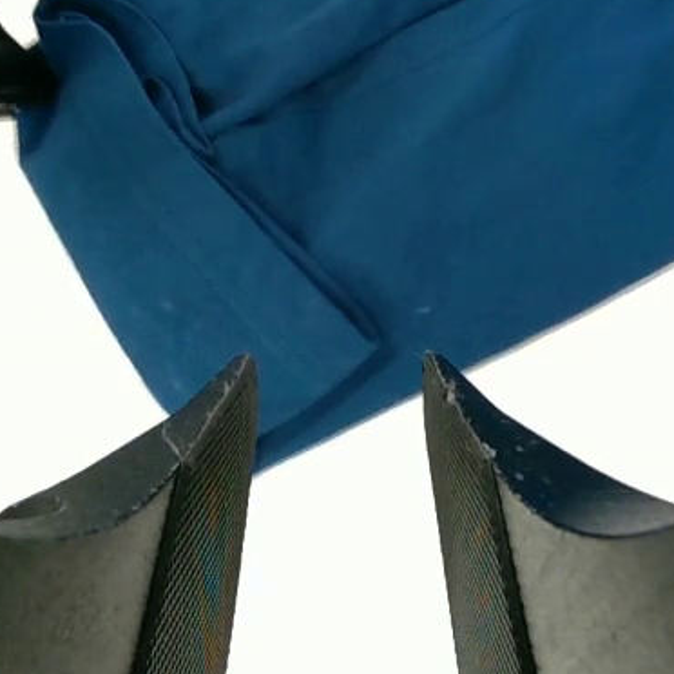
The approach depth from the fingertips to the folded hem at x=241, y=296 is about 6.7 centimetres.
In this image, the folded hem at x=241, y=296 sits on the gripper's left.
